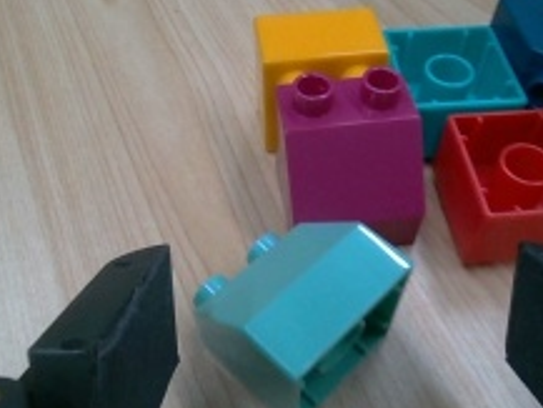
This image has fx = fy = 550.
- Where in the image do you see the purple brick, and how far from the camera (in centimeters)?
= (351, 153), 12 centimetres
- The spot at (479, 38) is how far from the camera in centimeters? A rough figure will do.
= 15
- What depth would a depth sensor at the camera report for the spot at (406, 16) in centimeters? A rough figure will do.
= 20
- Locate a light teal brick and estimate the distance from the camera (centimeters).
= (306, 309), 9 centimetres
